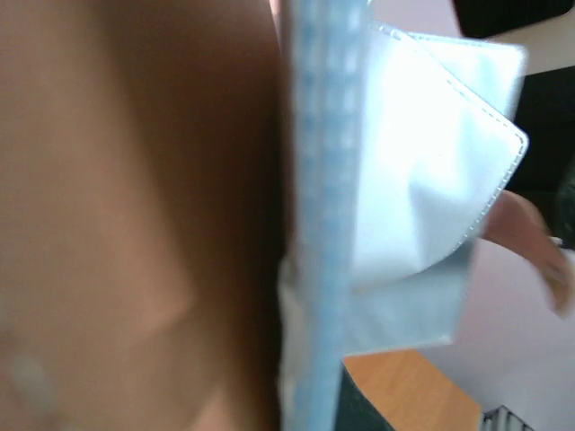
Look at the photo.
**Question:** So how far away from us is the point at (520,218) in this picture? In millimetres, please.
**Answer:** The depth is 154 millimetres.

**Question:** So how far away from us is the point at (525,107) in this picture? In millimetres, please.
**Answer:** The depth is 141 millimetres.

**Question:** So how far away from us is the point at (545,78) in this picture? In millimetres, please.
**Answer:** The depth is 133 millimetres.

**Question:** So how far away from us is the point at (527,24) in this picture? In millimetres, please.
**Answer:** The depth is 139 millimetres.

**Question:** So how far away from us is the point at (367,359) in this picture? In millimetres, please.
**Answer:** The depth is 636 millimetres.

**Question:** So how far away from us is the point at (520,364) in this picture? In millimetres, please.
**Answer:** The depth is 681 millimetres.

